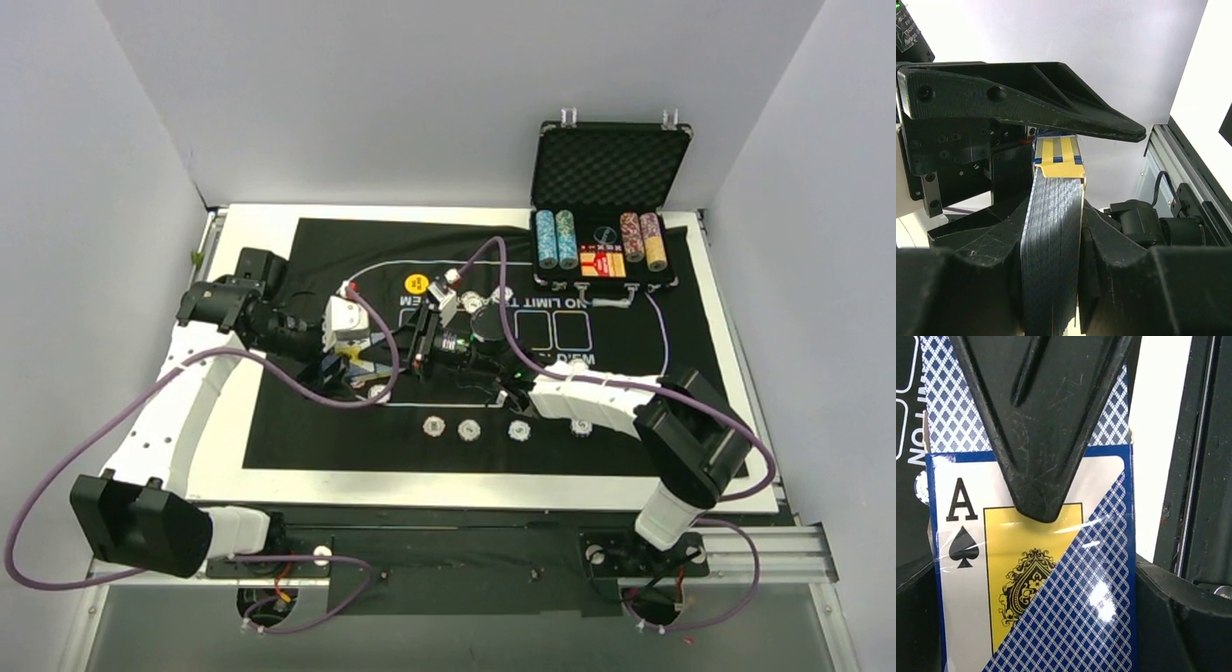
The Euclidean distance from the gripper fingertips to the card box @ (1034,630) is 5.4 cm.
